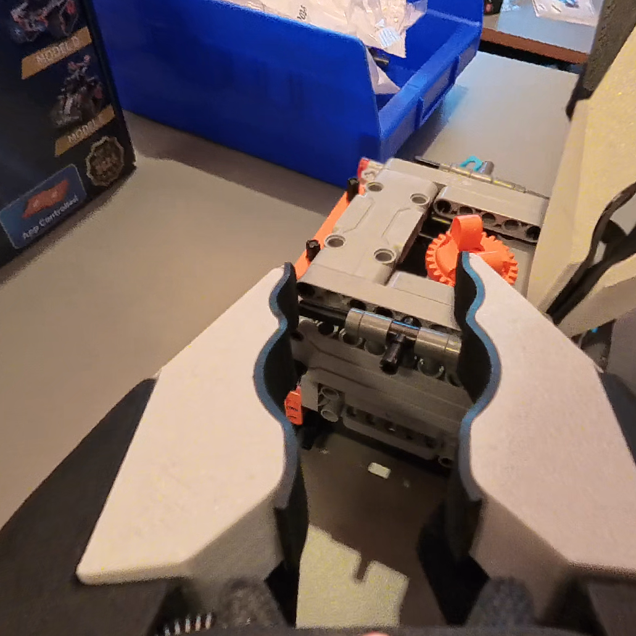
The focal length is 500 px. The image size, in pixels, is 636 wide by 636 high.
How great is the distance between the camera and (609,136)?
12.0cm

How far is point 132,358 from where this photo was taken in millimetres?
255

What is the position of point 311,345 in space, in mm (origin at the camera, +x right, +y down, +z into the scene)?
(-1, 9, 160)

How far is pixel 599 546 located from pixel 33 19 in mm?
304

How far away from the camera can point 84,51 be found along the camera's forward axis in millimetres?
283

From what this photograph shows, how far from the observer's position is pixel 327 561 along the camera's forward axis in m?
0.19

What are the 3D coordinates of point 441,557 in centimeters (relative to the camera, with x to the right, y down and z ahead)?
(5.0, 9.6, 19.1)

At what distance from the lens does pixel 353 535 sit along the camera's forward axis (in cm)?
19.8

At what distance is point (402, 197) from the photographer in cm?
17.0

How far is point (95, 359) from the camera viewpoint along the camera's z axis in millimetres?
255

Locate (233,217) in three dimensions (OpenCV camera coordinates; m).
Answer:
(-0.050, -0.063, 0.322)

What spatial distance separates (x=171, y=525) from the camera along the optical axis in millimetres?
69

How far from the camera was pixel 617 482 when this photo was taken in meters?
0.07
